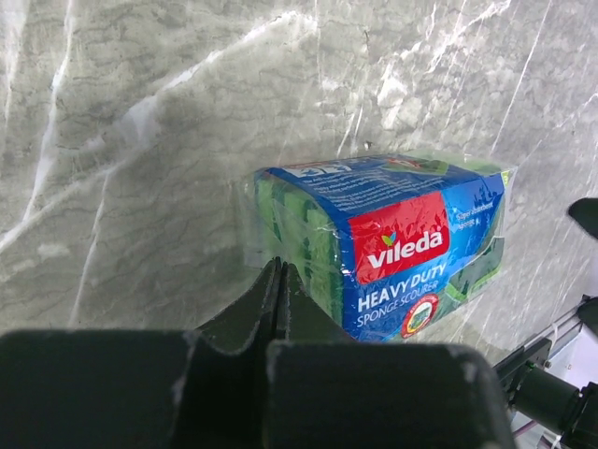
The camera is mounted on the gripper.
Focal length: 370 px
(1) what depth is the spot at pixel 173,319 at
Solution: 16.1 centimeters
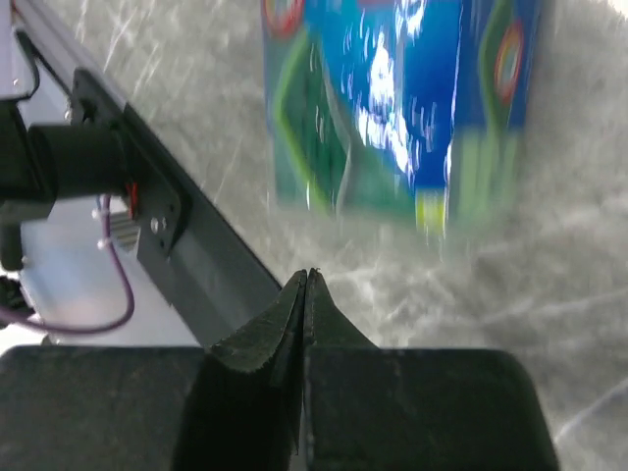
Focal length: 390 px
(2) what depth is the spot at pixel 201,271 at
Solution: 30.5 centimeters
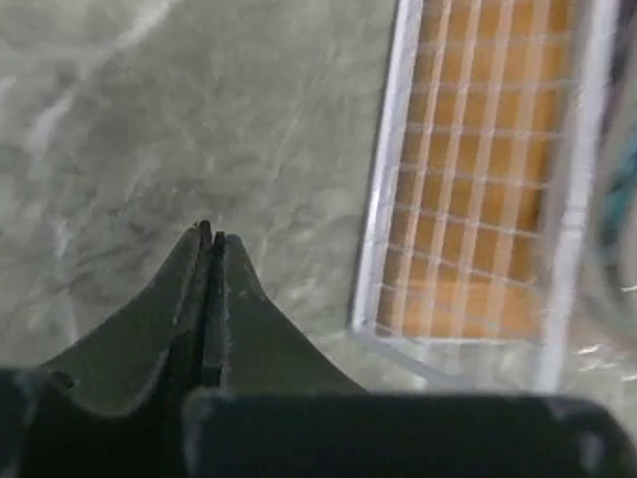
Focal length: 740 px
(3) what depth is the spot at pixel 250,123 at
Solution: 22.6 centimeters
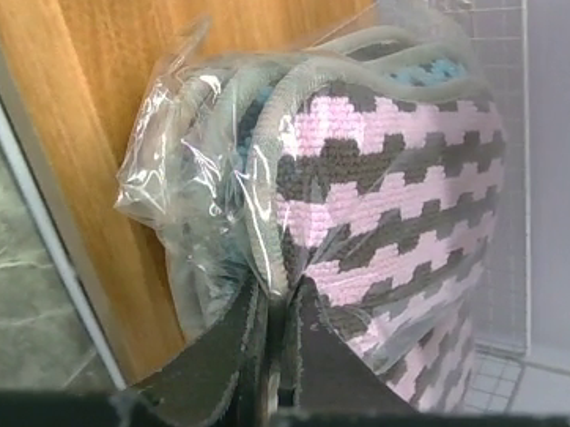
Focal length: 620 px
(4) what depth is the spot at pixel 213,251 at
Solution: 14.6 centimeters
